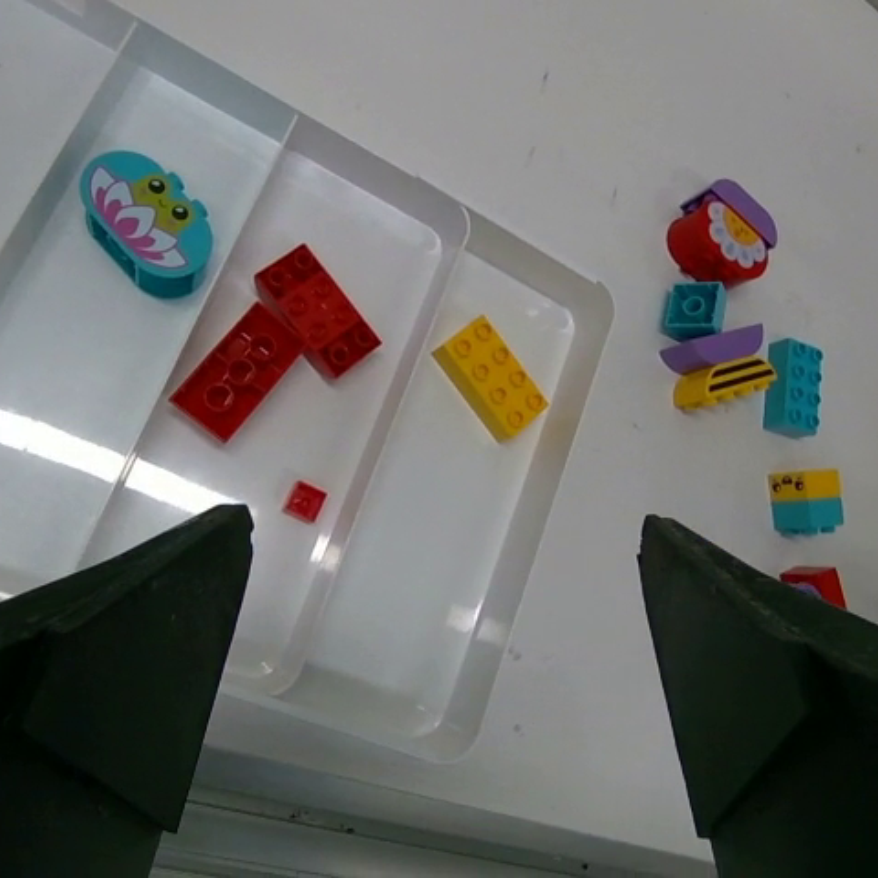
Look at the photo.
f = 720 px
Q1. Tell me: right or left, which way does the small red plastic cube near x=306, y=502 have to move to be centred across the width of the photo?
A1. Right.

Q2. Looking at the picture, are the fingertips to the right or to the left of the purple brick near x=703, y=352?
A2. Left.

Q3. gripper needs to avoid the white tray near x=41, y=452 — move left or right?
A3. Right.

Q4. When the white tray near x=41, y=452 is moved to the yellow brick near x=476, y=357, does it go right or left in the photo?
A4. Right.

Q5. On the screen, which way vertically is the yellow brick near x=476, y=357 from the small red plastic cube near x=306, y=502? Up or down?
A5. Up.

Q6. Does the small red plastic cube near x=306, y=502 need to move down or up in the image so that it reaches the purple brick near x=703, y=352?
A6. Up.

